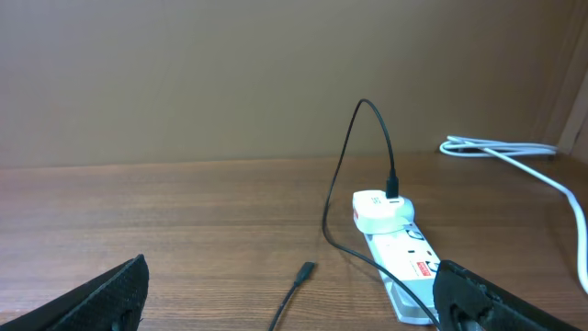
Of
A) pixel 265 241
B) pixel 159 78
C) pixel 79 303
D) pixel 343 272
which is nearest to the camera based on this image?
pixel 79 303

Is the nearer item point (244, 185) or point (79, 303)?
point (79, 303)

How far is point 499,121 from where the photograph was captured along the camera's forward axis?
0.59m

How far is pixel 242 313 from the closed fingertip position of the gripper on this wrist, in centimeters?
23.4

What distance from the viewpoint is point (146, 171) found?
604 millimetres

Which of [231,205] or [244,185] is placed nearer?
[231,205]

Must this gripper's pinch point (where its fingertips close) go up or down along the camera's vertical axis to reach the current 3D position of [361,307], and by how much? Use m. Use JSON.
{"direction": "down", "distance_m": 0.106}

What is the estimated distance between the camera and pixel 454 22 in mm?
513

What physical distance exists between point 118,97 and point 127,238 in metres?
0.32

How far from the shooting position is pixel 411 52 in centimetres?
53.8

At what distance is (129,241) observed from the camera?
15.92 inches

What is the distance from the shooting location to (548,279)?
1.024 ft

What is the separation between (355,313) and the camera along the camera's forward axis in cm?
28.8

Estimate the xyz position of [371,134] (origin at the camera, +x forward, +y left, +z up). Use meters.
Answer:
(0.607, -0.164, 0.062)

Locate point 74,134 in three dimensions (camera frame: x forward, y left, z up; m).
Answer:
(0.623, 0.456, 0.064)

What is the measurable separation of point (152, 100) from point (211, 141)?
13.7 centimetres

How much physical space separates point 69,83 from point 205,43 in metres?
0.29

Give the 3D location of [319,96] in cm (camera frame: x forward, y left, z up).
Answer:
(57.6, -5.5, 13.3)

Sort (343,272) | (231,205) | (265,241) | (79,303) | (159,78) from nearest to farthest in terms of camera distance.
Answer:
(79,303), (343,272), (265,241), (231,205), (159,78)

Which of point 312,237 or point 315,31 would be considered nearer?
point 312,237

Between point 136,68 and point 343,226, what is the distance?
18.77 inches

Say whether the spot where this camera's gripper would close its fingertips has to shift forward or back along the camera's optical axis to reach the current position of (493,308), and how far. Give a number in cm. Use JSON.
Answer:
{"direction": "back", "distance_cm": 2.7}

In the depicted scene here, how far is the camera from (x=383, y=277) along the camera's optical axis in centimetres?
31.8

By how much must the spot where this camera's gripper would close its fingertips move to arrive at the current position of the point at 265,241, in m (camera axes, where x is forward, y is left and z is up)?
(0.297, 0.034, -0.065)

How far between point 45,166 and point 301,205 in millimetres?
599

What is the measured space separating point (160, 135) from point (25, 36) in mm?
287

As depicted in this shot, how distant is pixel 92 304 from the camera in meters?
0.07
